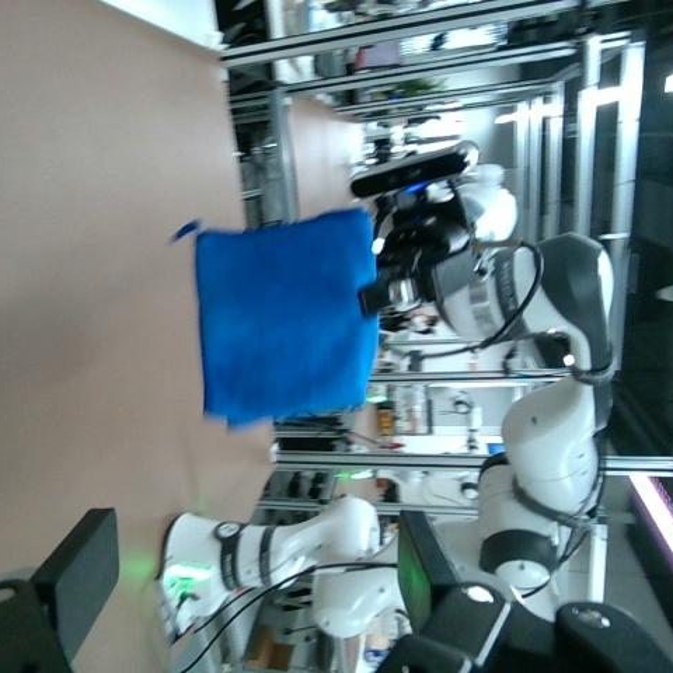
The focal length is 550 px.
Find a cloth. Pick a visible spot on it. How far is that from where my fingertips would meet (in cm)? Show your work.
Where the fingertips would meet: pixel (257, 548), depth: about 16.4 cm
Cloth: pixel (289, 342), depth: about 45.4 cm
Ahead = object depth - fingertip depth = 45.4 - 16.4 = 29.0 cm
Right of the fingertips: about 0.8 cm
Down from the fingertips: about -6.2 cm
Straight-line distance = sqrt(ahead^2 + right^2 + down^2) = sqrt(29.0^2 + 0.8^2 + (-6.2)^2) = 29.7 cm
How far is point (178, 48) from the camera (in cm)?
116.8
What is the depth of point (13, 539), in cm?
67.1
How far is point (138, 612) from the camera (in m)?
0.935
